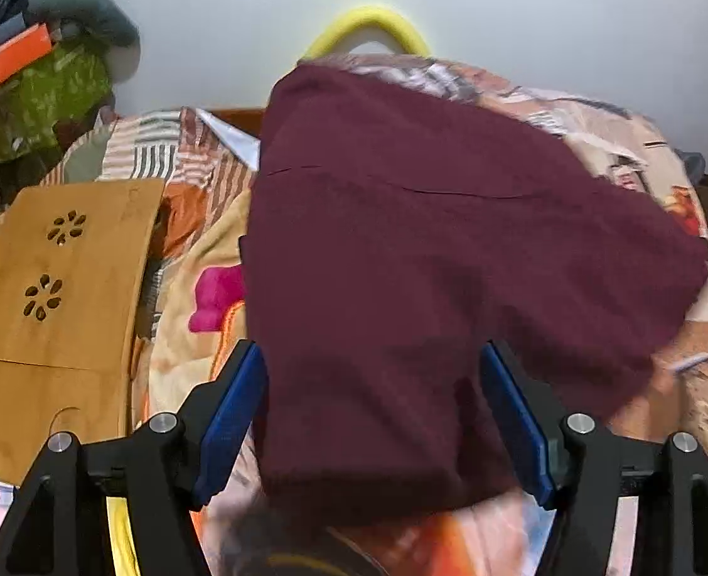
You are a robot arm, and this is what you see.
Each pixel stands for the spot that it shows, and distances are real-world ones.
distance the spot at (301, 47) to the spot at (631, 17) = 121.8cm
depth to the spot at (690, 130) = 118.4cm
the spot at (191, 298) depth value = 40.8cm
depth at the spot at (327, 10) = 98.3cm
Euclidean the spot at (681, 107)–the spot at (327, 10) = 156.9cm
